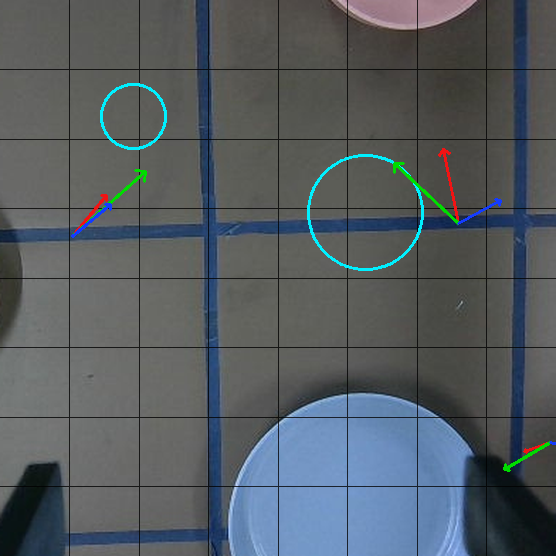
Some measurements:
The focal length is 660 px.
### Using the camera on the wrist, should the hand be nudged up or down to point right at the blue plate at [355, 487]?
down

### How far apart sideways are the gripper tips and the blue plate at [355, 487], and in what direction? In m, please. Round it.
right by 0.10 m

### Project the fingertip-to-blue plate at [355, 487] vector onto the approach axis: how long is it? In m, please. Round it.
0.34 m

